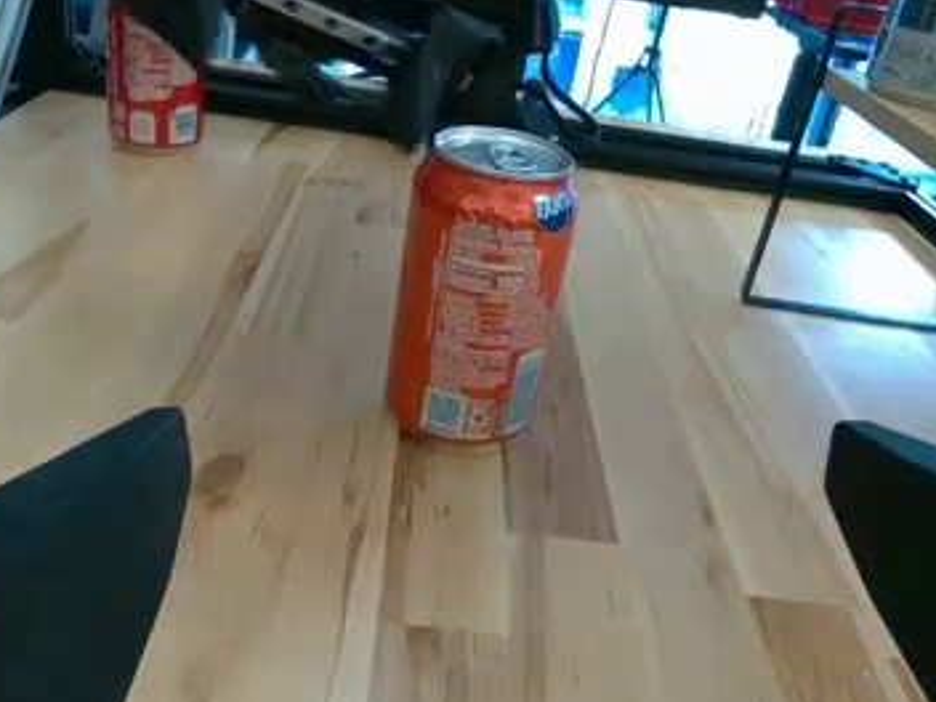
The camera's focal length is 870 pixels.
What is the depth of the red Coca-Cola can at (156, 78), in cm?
58.0
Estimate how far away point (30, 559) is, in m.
0.07
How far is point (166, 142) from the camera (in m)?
0.60
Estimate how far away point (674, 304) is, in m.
0.52
